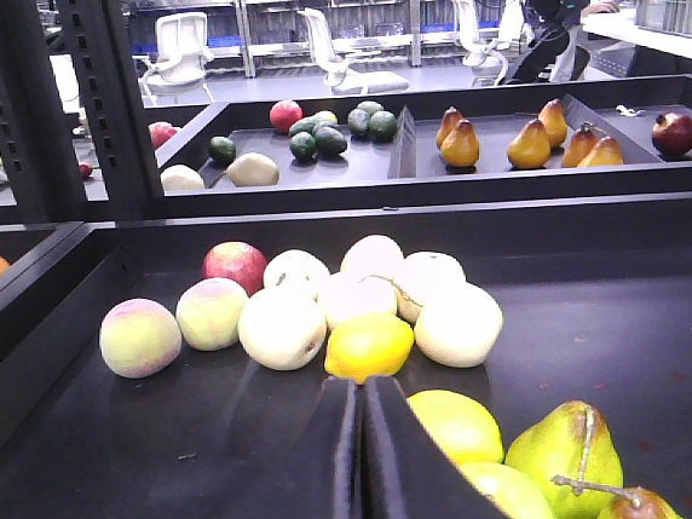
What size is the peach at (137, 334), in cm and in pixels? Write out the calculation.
Physical size ≈ 7.9 cm
Opposite edges: (124, 301), (153, 373)
Size in pixels = sqrt((153 - 124)^2 + (373 - 301)^2) = 78 px
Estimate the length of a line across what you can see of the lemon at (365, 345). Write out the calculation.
Physical size ≈ 7.3 cm
Opposite edges: (332, 334), (405, 359)
Size in pixels = sqrt((405 - 332)^2 + (359 - 334)^2) = 77 px
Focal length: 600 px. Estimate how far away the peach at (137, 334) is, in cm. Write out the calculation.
Depth = focal length * physical size / size in pixels = 600 * 7.9 / 78 = 60.8 cm
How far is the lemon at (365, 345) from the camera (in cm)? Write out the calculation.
Depth = focal length * physical size / size in pixels = 600 * 7.3 / 77 = 56.9 cm
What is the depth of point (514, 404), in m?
0.531
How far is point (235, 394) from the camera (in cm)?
57.3
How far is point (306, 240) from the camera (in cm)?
80.4
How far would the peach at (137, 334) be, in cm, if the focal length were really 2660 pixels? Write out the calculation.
Depth = focal length * physical size / size in pixels = 2660 * 7.9 / 78 = 269.4 cm
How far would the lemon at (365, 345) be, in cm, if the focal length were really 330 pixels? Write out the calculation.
Depth = focal length * physical size / size in pixels = 330 * 7.3 / 77 = 31.3 cm
